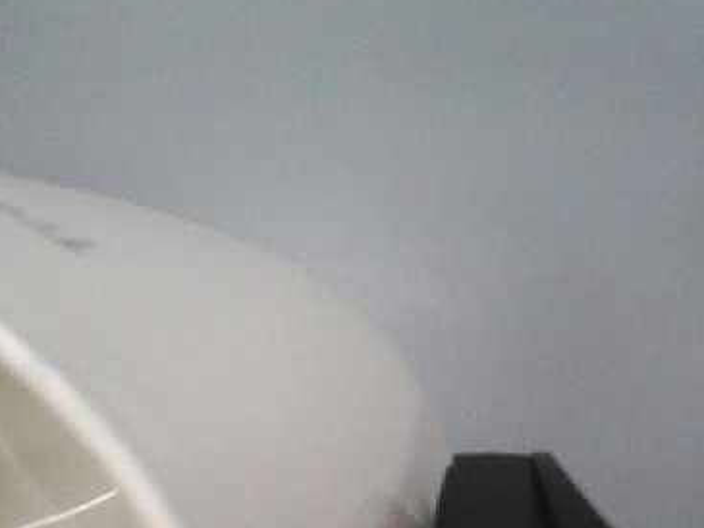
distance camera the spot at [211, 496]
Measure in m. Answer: 0.076 metres
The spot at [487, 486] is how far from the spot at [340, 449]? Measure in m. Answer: 0.019 metres
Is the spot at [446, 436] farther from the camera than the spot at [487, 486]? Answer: Yep
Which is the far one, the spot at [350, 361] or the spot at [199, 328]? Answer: The spot at [350, 361]
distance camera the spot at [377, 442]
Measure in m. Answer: 0.106 metres
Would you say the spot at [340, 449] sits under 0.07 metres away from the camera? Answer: Nope
